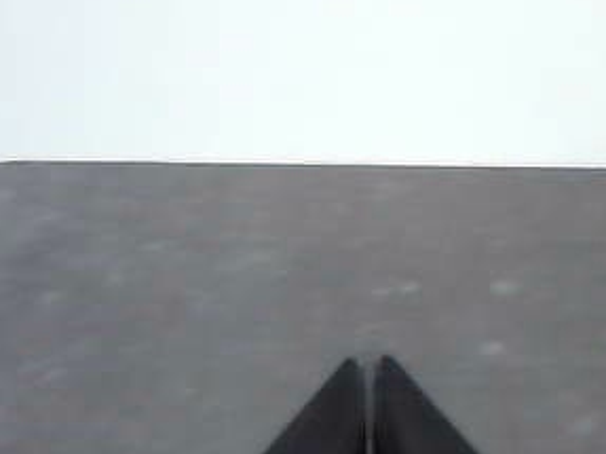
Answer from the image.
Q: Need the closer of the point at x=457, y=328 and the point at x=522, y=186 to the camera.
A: the point at x=457, y=328
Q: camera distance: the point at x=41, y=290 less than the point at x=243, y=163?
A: yes
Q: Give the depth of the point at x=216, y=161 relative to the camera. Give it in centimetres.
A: 86.1 cm
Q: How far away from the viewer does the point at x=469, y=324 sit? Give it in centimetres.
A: 63.0 cm
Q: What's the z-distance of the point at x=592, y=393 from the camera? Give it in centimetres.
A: 56.3 cm
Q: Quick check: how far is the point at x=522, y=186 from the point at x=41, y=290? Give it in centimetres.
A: 39.7 cm
